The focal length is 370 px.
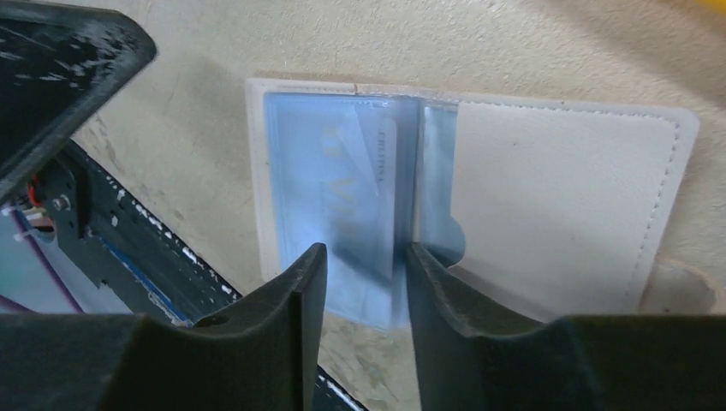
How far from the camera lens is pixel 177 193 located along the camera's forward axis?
0.752ft

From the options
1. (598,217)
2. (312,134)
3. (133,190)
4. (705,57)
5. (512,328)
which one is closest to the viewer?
(512,328)

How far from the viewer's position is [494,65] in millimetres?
115

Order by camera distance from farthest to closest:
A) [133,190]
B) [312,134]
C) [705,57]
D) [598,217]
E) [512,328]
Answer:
[133,190]
[312,134]
[598,217]
[705,57]
[512,328]

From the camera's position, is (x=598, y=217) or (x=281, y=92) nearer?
(x=598, y=217)

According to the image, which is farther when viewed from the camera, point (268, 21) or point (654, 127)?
point (268, 21)

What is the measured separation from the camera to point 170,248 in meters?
0.251

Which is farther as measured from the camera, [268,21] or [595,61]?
[268,21]

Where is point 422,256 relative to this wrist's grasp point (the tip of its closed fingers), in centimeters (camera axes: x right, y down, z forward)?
(1.9, 0.0, -2.5)

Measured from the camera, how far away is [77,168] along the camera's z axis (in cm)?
27.7

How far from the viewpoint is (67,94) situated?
0.095 metres

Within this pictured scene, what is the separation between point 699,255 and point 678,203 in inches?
0.65

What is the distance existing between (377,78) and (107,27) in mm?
82

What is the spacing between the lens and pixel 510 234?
0.130 m

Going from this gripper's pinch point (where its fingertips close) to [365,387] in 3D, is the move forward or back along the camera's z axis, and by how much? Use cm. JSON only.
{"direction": "forward", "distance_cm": 5.0}

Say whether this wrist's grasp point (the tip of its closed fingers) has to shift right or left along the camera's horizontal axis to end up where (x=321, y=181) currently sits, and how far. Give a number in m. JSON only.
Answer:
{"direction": "left", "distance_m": 0.018}

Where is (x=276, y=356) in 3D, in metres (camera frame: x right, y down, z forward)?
(-0.017, 0.026, 0.068)

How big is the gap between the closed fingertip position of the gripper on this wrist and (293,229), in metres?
0.042

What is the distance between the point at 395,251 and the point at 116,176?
0.748ft

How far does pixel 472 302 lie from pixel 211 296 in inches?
8.14

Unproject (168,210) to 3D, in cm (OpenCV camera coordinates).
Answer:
(-13.2, -0.1, 24.2)

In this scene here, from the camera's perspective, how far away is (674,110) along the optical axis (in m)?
0.097

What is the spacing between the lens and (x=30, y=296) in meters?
0.446

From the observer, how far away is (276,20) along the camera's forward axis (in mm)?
151

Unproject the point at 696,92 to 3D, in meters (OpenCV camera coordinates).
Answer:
(0.083, -0.030, 0.094)

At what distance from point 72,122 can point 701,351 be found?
0.131 m
